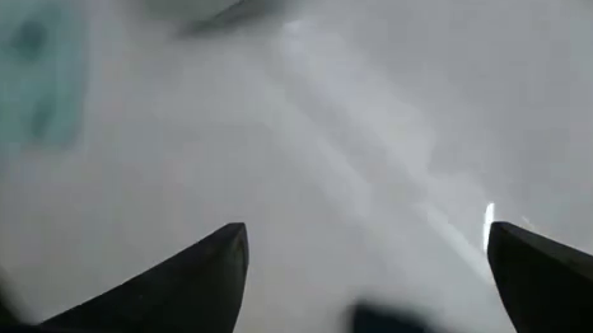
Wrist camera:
> Are the camera and the surface at (101, 135) separated by more than 860 mm? Return a boolean.
false
> Identify the one closer to the camera: the surface at (546, 319) or the surface at (584, 164). Reply in plain English.
I'd say the surface at (546, 319).
> i need the depth for the surface at (370, 332)
In mm, please. Reply in plain English.
Roughly 358 mm.
> The surface at (307, 211) farther than the surface at (466, 117) by, in mm? Reply in plain English.
Something like 68 mm.
> i need the depth for the surface at (460, 8)
In mm, please. Reply in plain English.
It's about 317 mm away.
> How far do you reckon the surface at (546, 319) is from the surface at (460, 8), in mm? Reply in plain English.
My estimate is 296 mm.
